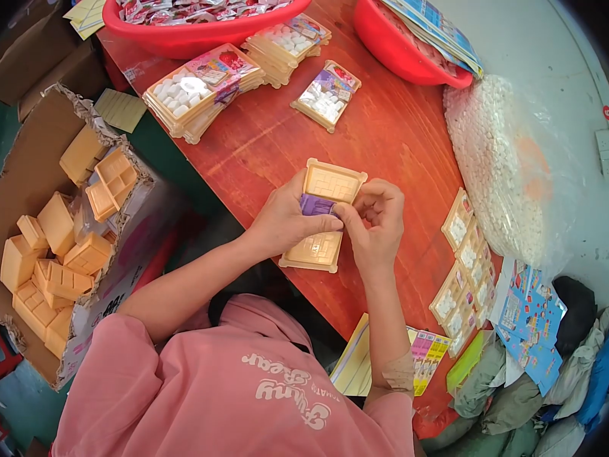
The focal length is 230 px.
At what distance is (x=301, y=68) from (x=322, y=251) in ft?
1.008

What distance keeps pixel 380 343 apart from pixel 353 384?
15.1cm

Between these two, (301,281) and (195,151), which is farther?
(301,281)

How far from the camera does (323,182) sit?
0.878 ft

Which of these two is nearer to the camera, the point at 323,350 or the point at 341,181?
the point at 341,181

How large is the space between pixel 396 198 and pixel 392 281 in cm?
11.1

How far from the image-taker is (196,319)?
0.989 ft

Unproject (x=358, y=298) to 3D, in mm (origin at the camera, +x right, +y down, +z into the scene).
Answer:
(90, 114, 365)

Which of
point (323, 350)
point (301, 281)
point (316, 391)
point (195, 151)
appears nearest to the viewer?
point (316, 391)

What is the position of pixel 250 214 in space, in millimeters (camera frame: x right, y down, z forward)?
(-72, -19, 309)

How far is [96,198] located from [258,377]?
0.452m

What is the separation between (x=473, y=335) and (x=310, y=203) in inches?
26.38

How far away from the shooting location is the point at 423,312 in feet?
1.393

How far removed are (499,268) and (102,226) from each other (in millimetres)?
1183

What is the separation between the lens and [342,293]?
356 mm

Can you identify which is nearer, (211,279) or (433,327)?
(211,279)

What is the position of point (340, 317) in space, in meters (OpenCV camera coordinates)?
(0.060, 0.143, 0.354)

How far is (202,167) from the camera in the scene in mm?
283

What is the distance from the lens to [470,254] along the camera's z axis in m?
0.466

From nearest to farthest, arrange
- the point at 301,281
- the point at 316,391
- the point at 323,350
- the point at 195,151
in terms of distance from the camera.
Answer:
the point at 316,391 < the point at 195,151 < the point at 301,281 < the point at 323,350

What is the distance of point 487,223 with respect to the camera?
1.498ft

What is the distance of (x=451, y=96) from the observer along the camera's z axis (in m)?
0.426

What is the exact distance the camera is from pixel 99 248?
0.348 metres
